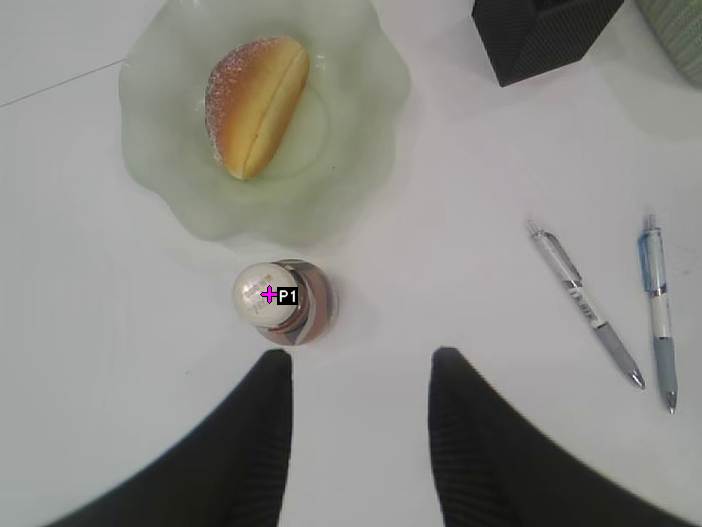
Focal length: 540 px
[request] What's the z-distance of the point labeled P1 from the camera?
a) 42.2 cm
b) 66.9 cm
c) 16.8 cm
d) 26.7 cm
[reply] d)
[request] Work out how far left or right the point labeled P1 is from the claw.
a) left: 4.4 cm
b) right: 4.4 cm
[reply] a)
